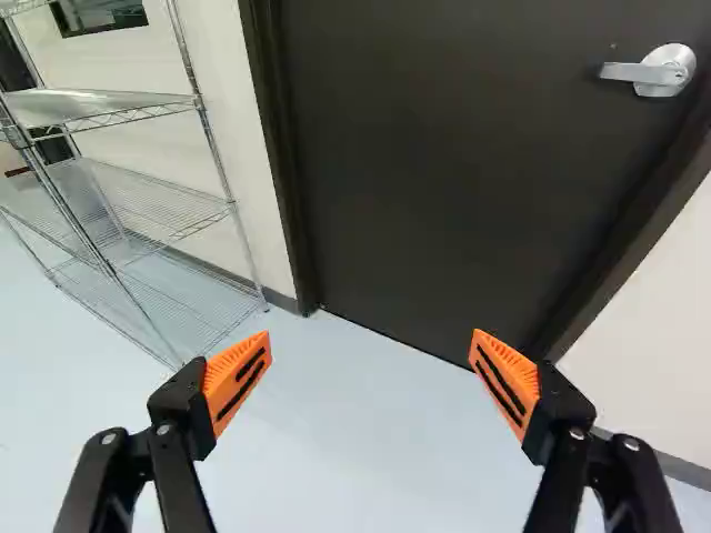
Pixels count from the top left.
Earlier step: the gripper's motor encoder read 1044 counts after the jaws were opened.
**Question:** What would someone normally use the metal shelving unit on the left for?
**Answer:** It is normally used for storing things on its shelves.

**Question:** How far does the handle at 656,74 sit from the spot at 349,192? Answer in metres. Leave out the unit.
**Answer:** 0.641

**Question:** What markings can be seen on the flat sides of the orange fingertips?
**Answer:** Two black stripes on each

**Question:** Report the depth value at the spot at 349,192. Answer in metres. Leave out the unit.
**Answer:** 0.786

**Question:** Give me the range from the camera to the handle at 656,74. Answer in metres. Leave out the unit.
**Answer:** 0.387

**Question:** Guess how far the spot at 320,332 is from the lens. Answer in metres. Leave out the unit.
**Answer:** 1.138

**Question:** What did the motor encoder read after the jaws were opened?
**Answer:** The motor encoder read 1044 counts.

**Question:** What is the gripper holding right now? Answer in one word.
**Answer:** Nothing

